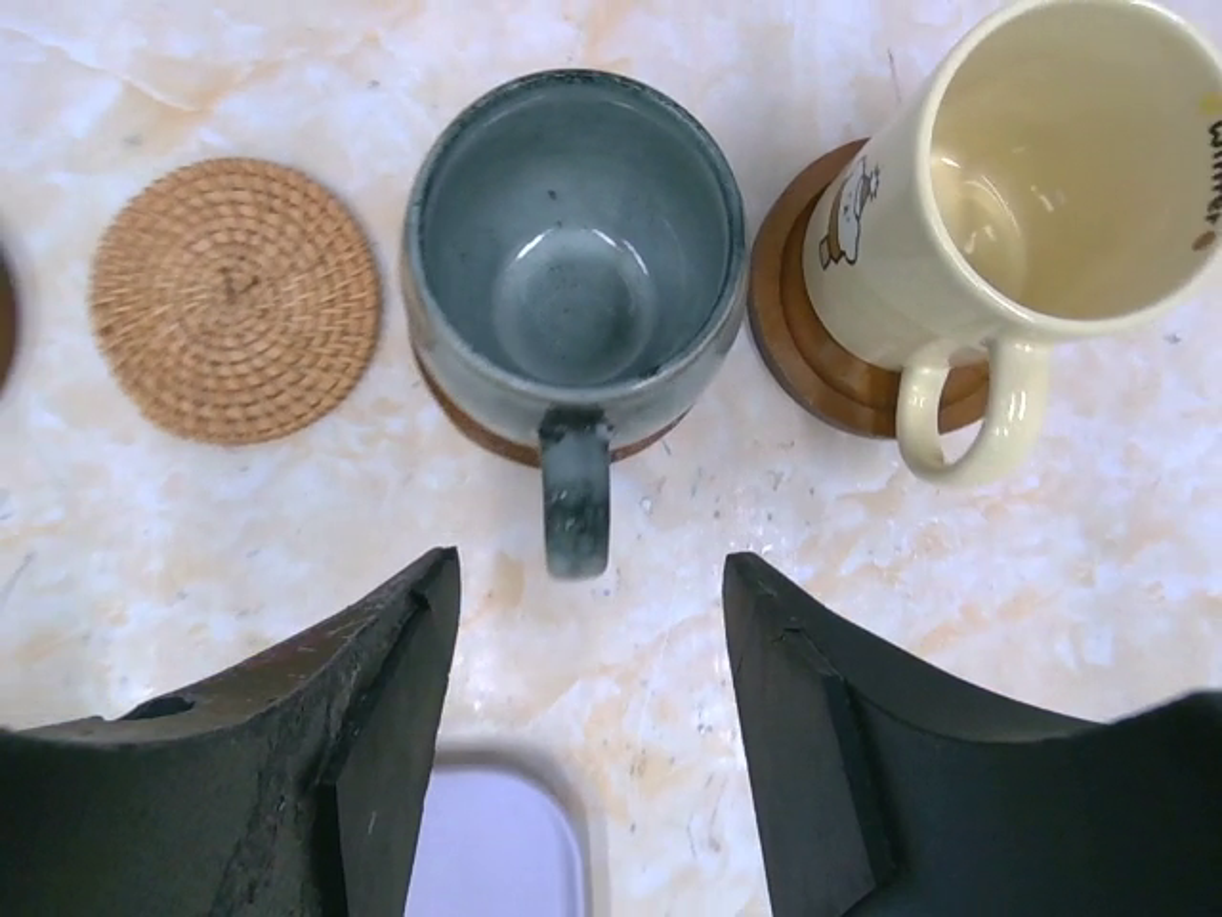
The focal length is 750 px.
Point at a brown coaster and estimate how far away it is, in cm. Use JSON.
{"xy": [235, 297], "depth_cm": 25.7}
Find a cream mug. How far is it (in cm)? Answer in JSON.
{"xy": [1033, 209], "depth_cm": 22.7}
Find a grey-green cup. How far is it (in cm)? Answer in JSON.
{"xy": [575, 266], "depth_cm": 25.4}
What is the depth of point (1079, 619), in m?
0.28
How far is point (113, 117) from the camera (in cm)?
26.1
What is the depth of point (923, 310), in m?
0.20
